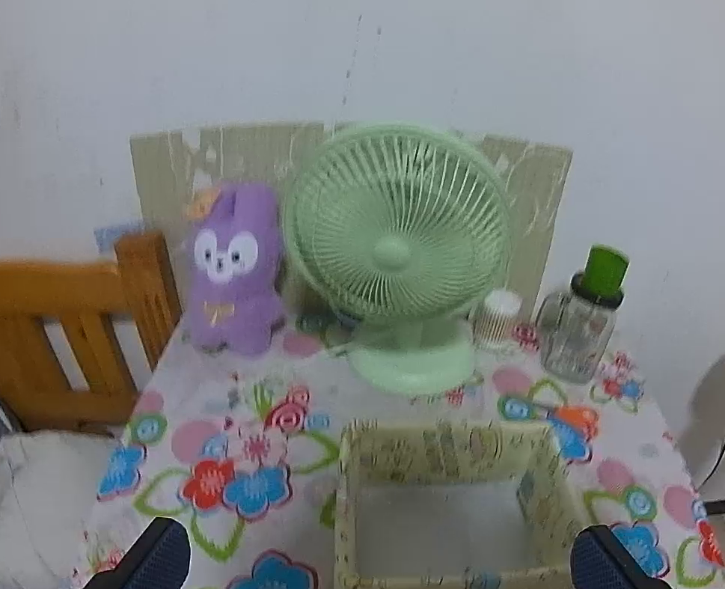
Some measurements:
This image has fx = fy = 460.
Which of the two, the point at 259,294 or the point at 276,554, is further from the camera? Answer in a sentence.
The point at 259,294 is the farther one.

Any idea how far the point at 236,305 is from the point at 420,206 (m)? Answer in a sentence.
I'd say 0.305 m.

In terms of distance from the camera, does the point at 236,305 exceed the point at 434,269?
yes

